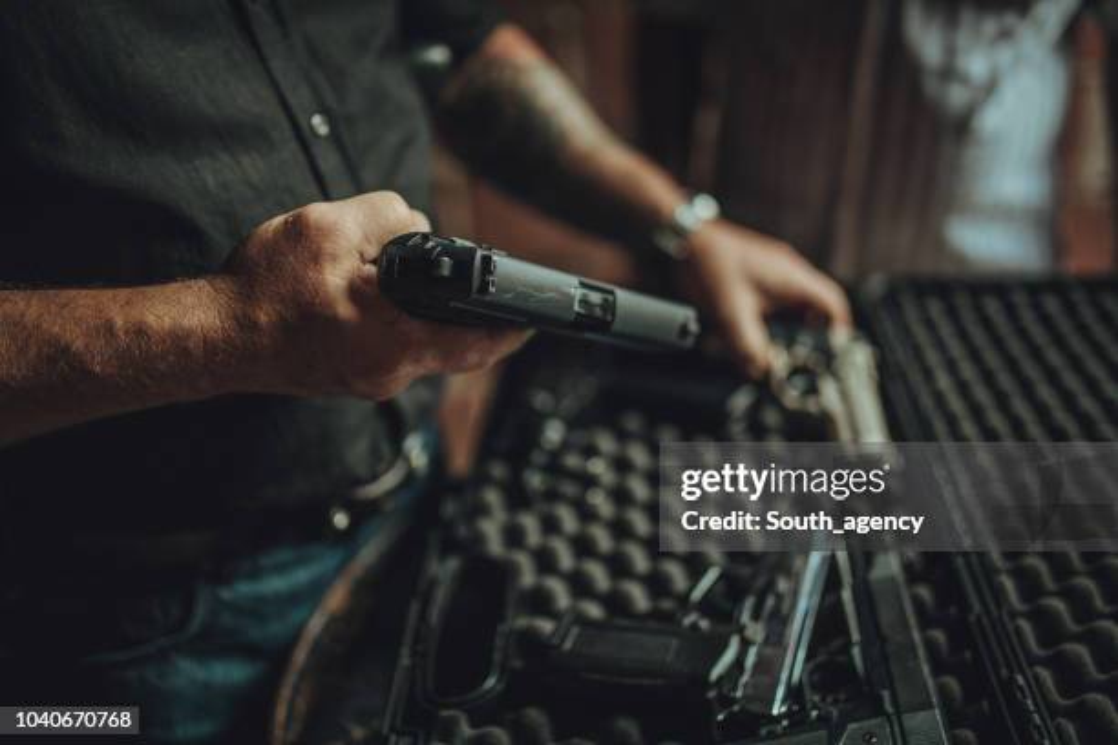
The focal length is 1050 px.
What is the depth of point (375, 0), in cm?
62.8
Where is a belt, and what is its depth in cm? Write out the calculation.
Pixel: (229, 535)
Endpoints: (28, 579), (430, 470)
Size in the image = √((430 - 28)² + (579 - 470)²) = 417 px
Actual size ≈ 24.4 cm
Distance = focal length × actual size / size in the image = 1050 × 24.4 / 417 = 61.4 cm
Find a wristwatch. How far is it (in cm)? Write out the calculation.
Pixel: (685, 223)
Endpoints: (660, 249), (711, 196)
Size in the image = √((711 - 660)² + (249 - 196)²) = 74 px
Actual size ≈ 5.3 cm
Distance = focal length × actual size / size in the image = 1050 × 5.3 / 74 = 75.2 cm
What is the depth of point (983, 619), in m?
0.512
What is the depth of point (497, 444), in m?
0.700
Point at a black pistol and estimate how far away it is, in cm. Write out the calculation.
Pixel: (523, 294)
Endpoints: (377, 265), (698, 331)
Size in the image = √((698 - 377)² + (331 - 265)²) = 328 px
Actual size ≈ 14.9 cm
Distance = focal length × actual size / size in the image = 1050 × 14.9 / 328 = 47.7 cm
